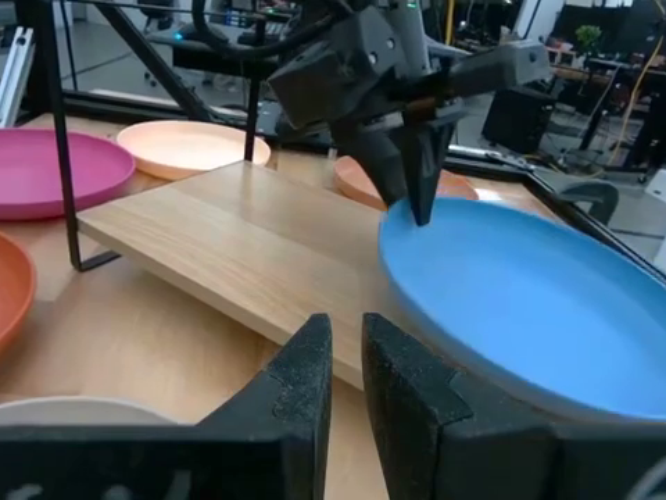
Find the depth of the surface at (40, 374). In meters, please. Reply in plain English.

Looking through the camera, the surface at (40, 374) is about 0.238 meters away.

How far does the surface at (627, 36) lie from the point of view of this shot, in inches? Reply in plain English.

The range from the camera to the surface at (627, 36) is 141.1 inches.

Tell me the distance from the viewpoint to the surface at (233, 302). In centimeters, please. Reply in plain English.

Looking through the camera, the surface at (233, 302) is about 25.8 centimeters away.

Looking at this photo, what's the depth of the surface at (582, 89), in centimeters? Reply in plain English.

The surface at (582, 89) lies at roughly 377.4 centimeters from the camera.

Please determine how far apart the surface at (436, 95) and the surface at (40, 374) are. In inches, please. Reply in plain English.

distance from the surface at (436, 95) to the surface at (40, 374) is roughly 10.7 inches

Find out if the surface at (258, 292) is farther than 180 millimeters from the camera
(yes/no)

Yes

